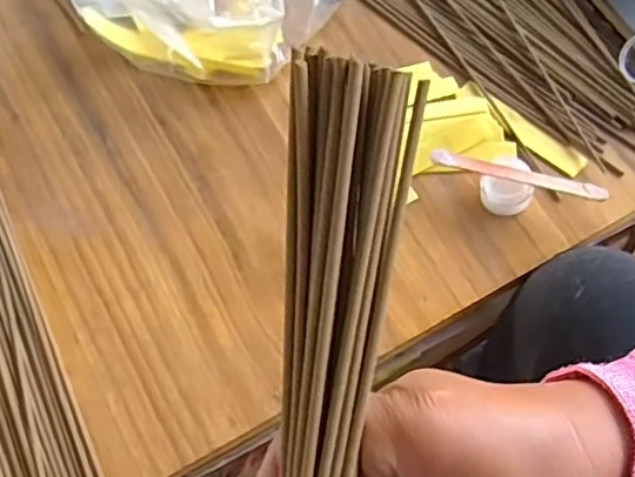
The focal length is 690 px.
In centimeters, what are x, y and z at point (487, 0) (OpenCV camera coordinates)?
(14.2, -19.3, 54.9)

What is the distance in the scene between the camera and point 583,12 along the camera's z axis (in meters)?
0.530

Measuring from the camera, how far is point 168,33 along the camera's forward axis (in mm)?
518

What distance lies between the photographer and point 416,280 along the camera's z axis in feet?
1.505

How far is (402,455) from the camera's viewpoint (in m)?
0.200

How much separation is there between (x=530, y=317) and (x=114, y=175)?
1.039 ft

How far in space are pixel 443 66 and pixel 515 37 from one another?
0.201 feet

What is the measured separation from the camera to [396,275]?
1.513 feet

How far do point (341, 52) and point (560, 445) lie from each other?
0.420 m

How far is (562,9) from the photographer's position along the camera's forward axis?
1.763 ft

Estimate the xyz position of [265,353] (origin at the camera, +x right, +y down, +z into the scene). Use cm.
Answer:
(-2.9, 7.5, 45.8)

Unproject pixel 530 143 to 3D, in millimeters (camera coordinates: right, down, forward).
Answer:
(163, -71, 497)

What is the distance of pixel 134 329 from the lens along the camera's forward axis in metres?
0.479

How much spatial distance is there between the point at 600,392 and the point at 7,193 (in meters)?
0.452

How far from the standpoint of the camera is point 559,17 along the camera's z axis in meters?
0.534

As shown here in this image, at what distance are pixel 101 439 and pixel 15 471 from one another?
0.164 ft

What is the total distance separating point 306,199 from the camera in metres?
0.185
